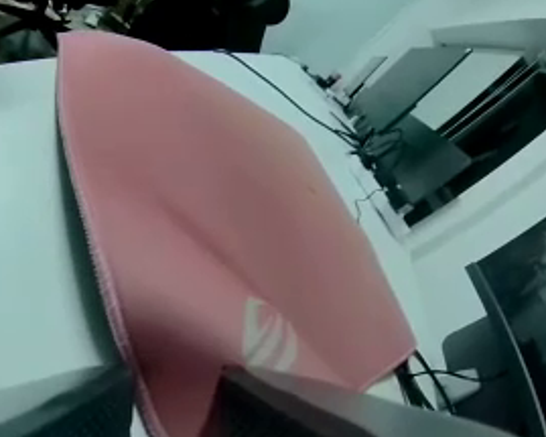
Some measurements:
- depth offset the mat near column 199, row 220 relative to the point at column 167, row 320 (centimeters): 7
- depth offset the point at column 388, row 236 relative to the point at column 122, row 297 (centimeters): 56
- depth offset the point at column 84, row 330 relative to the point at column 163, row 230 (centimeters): -5
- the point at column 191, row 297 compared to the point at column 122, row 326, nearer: point at column 122, row 326
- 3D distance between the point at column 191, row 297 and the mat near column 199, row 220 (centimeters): 7
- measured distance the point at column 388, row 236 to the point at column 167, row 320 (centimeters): 62
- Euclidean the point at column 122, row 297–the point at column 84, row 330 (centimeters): 2
